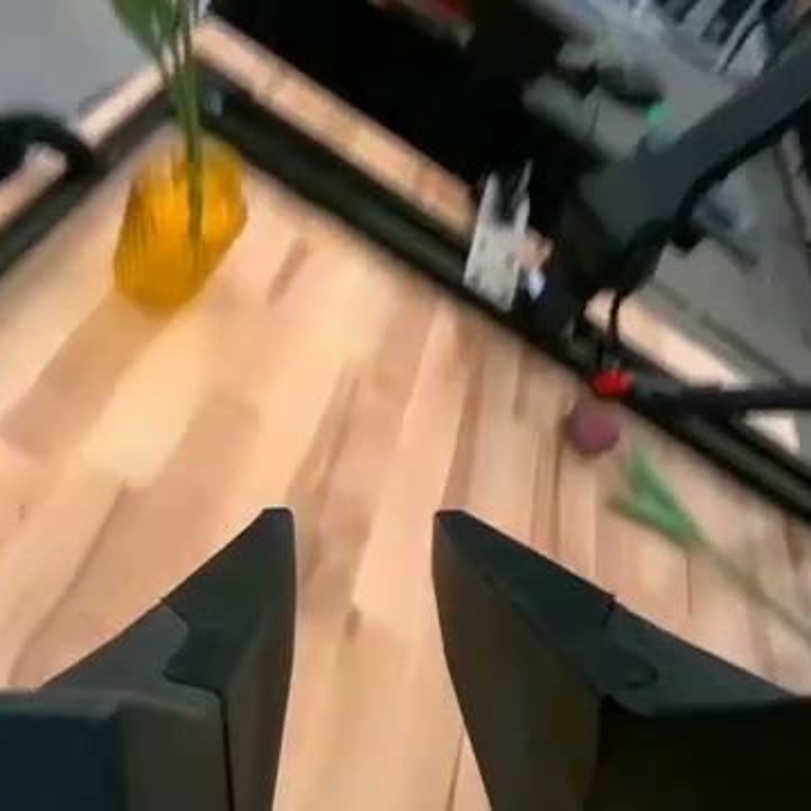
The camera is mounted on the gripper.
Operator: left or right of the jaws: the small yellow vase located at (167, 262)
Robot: left
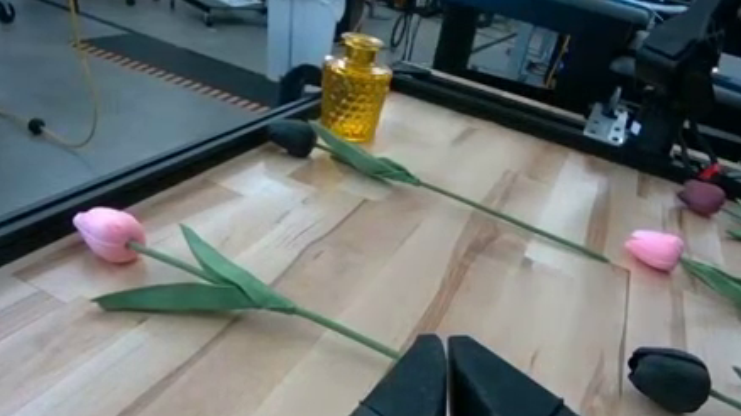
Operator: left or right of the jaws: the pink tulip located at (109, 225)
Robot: left
